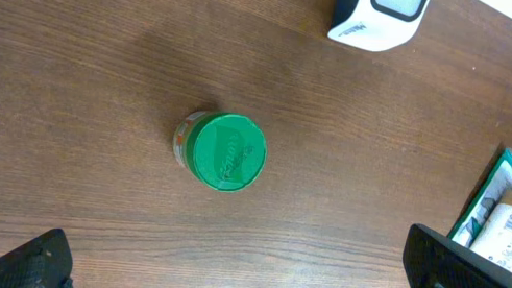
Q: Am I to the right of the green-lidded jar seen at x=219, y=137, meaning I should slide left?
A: yes
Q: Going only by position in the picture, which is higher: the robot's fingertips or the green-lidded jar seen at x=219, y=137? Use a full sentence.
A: In the picture, the green-lidded jar seen at x=219, y=137 appears higher than the robot's fingertips.
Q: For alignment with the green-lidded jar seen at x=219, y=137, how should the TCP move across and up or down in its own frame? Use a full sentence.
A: The alignment correction needed for the green-lidded jar seen at x=219, y=137 in gripper coordinates is 16 mm to the left and 58 mm down.
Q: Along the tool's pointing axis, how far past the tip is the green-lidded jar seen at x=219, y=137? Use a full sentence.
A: The remaining forward travel before the fingers are even with the green-lidded jar seen at x=219, y=137 is 173 mm.
